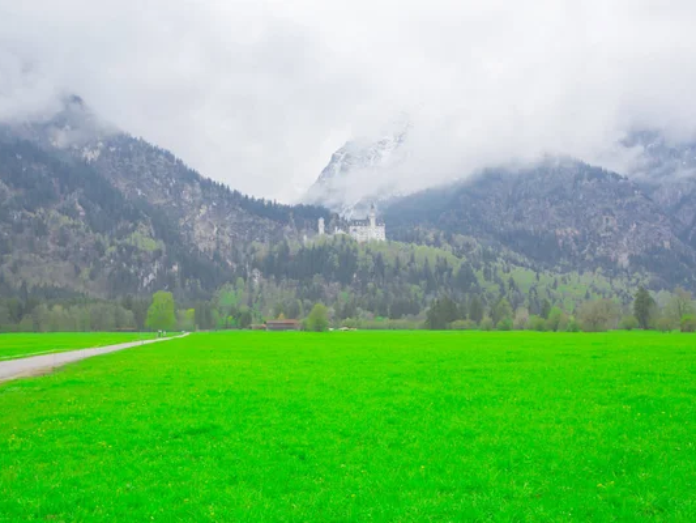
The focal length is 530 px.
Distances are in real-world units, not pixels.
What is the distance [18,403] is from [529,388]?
89.9ft

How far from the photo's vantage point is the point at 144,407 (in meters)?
25.6

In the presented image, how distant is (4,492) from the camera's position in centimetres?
1349

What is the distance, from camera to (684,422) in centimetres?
1975

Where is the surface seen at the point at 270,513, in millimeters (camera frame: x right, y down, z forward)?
(-1776, 5789, 12153)

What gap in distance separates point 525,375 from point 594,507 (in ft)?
76.2

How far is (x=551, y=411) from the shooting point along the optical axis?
73.8ft

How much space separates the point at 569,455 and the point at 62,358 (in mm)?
60862

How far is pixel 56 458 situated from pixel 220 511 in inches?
315

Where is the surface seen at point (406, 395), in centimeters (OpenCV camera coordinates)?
(304, 697, 2769)

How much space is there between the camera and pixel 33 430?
20940 mm

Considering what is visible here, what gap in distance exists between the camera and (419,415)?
885 inches

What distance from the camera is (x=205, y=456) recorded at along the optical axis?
663 inches

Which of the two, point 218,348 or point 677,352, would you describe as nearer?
point 677,352

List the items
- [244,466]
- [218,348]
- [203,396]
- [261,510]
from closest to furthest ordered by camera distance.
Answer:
[261,510]
[244,466]
[203,396]
[218,348]

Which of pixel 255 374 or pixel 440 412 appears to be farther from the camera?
pixel 255 374

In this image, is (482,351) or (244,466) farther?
(482,351)

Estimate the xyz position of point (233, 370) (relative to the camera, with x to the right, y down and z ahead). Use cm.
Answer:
(-928, 883, 4255)

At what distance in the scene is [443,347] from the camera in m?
70.7

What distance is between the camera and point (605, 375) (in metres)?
33.5

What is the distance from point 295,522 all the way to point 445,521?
3.32 m

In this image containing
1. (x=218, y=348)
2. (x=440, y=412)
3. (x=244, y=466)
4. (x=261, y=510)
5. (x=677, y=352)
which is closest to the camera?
(x=261, y=510)

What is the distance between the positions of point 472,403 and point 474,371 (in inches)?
531
